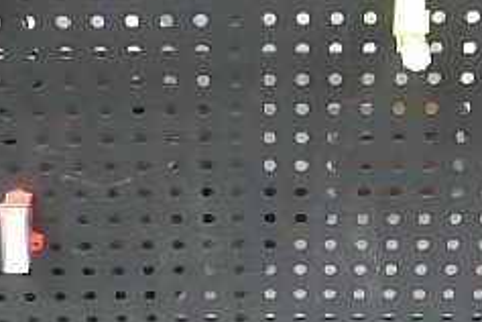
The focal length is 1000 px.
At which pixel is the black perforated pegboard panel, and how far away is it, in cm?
(90, 37), 46.4 cm
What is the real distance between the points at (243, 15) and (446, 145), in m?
0.120
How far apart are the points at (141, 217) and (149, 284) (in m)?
0.042
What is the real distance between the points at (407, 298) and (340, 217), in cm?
6.3
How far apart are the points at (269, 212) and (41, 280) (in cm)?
12.7
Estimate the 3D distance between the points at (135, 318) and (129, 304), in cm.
1.0
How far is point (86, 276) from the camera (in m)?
0.525
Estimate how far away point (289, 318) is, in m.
0.536
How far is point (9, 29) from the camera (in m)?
0.459
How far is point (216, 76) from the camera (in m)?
0.477
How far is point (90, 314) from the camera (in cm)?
53.4
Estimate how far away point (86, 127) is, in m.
0.486
